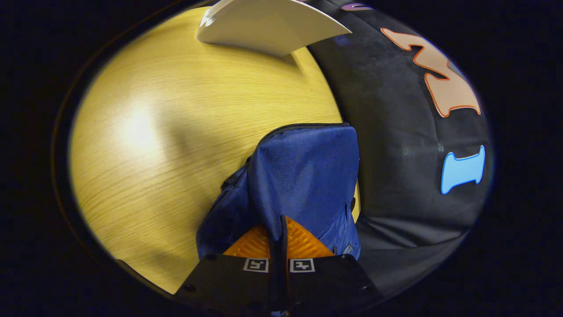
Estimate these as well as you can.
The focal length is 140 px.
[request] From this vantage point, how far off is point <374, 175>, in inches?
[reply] 16.7 in
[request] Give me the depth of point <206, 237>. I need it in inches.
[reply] 3.8 in
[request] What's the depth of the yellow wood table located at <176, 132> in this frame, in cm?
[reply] 10.2 cm
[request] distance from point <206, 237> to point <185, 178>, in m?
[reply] 0.063 m
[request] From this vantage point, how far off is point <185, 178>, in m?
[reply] 0.104 m
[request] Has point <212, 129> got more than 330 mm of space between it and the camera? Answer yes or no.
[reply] no
